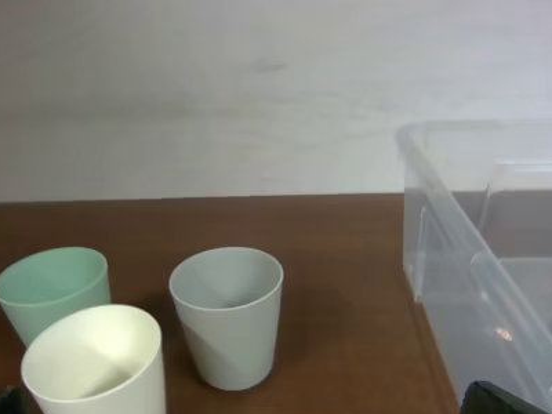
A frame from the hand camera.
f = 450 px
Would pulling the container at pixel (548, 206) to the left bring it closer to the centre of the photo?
yes
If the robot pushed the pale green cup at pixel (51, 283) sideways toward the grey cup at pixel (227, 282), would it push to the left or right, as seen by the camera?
right
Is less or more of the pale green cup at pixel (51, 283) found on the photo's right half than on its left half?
less
